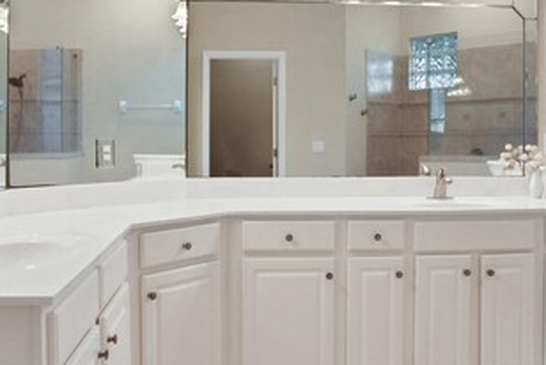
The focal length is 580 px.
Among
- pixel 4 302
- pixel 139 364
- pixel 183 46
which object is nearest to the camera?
pixel 4 302

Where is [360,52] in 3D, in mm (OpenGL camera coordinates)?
(438, 649, -2789)

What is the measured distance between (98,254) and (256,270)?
2.89 ft

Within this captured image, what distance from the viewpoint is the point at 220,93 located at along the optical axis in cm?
276

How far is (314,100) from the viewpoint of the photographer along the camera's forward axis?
2.79 m

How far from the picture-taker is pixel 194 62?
2.74 m

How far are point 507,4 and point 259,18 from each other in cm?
128

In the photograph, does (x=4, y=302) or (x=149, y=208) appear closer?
(x=4, y=302)

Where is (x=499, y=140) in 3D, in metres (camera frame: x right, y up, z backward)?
(1.15, 0.21, -2.86)

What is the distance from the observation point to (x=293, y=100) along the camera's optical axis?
279 cm

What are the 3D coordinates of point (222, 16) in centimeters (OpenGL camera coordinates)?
(-24, 81, -274)

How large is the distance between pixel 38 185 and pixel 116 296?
76cm

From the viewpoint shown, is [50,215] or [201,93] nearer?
[50,215]

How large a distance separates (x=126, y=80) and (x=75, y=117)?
0.28m

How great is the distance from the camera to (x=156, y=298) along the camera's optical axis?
215 cm

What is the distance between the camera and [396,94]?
110 inches

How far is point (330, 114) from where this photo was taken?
2.80m

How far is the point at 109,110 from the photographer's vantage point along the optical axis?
100 inches

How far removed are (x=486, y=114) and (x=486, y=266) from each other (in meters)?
0.84

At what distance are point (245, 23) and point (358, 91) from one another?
2.12 ft

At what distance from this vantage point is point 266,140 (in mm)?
2804

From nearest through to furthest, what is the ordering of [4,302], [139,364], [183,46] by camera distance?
[4,302] → [139,364] → [183,46]

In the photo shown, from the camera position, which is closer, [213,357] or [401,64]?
[213,357]
